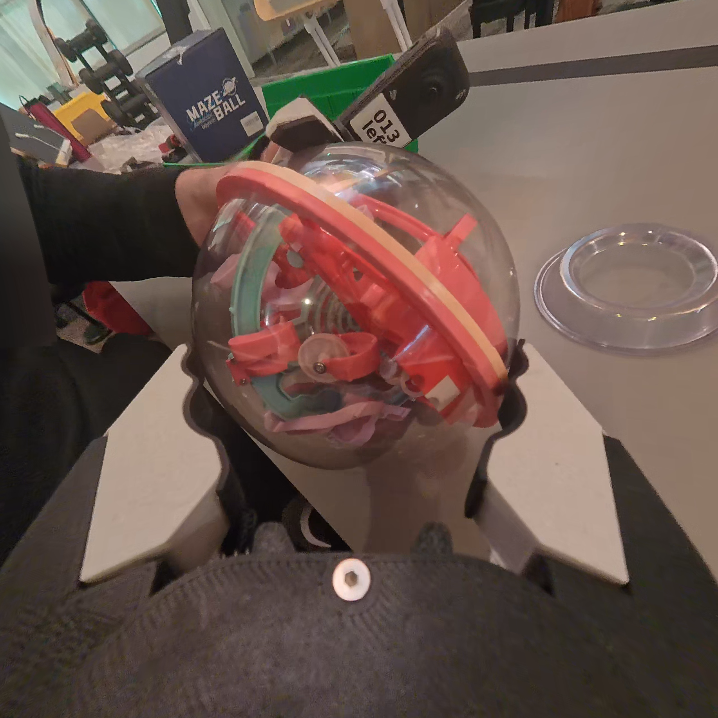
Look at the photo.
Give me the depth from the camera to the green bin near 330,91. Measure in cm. About 43.1cm.
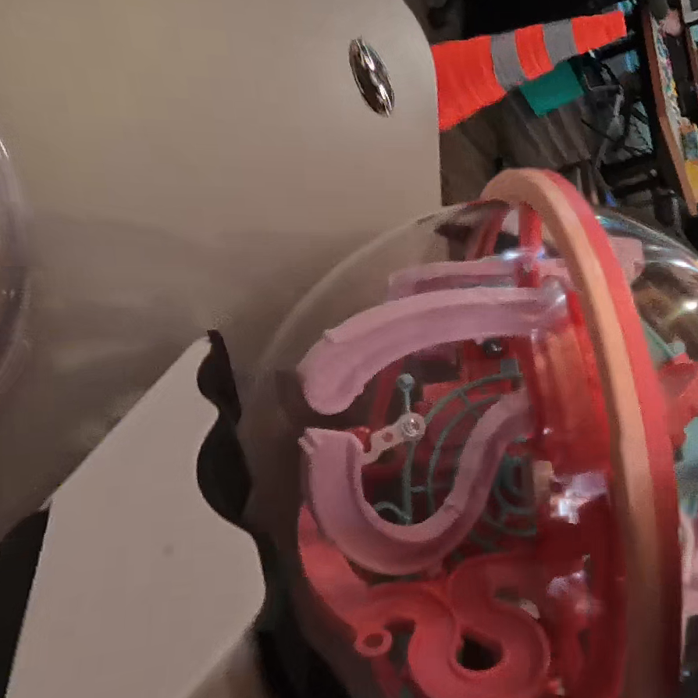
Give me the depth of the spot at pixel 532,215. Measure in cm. About 12.7cm.
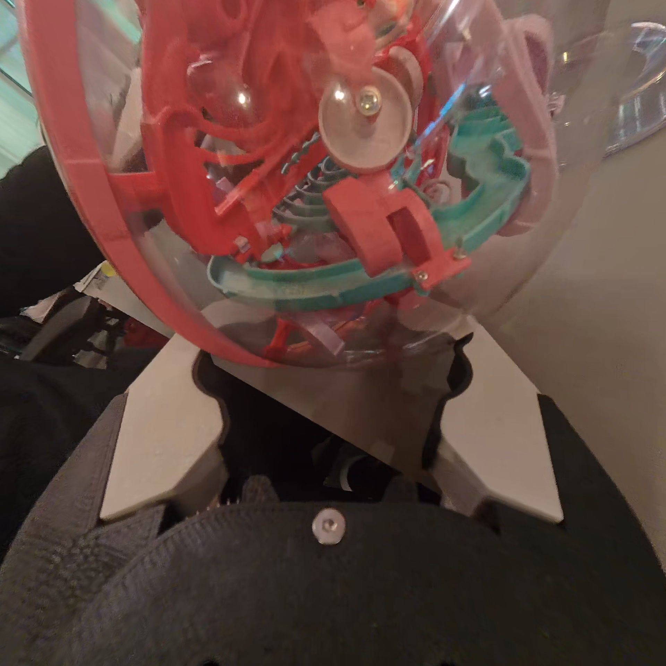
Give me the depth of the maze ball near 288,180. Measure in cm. About 6.5cm.
